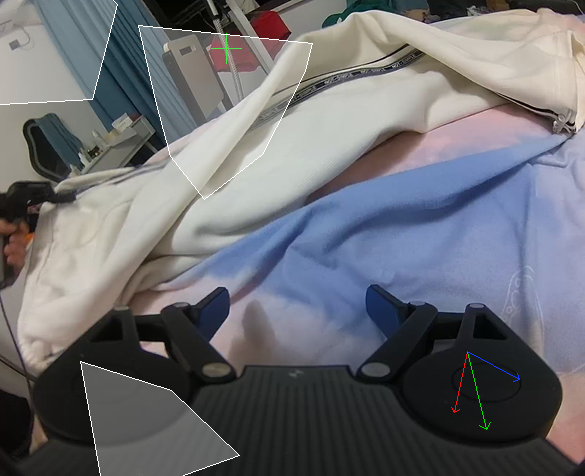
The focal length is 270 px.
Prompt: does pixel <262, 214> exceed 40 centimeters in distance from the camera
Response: nope

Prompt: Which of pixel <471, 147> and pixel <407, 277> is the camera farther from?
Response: pixel <471, 147>

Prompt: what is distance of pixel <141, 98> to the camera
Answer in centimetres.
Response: 162.1 centimeters

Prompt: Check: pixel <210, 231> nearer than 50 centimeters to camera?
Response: yep

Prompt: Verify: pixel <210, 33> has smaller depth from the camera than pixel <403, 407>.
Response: nope

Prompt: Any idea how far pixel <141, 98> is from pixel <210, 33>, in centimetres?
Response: 70.9 centimeters

